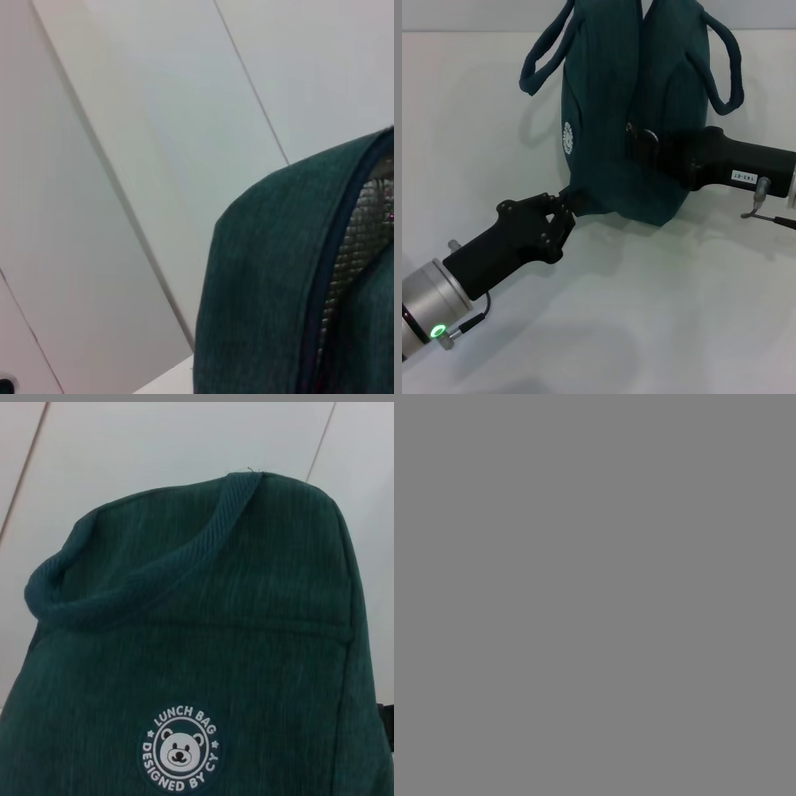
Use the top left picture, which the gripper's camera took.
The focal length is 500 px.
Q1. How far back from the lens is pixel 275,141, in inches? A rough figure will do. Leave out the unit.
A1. 26

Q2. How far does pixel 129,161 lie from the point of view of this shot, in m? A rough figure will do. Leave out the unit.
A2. 1.29

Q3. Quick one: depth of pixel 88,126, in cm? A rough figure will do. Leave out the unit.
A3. 151

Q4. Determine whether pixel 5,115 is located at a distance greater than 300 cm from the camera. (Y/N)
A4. N

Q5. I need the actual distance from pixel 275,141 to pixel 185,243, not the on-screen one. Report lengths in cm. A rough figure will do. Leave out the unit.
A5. 56

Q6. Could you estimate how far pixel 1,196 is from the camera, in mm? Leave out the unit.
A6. 1427

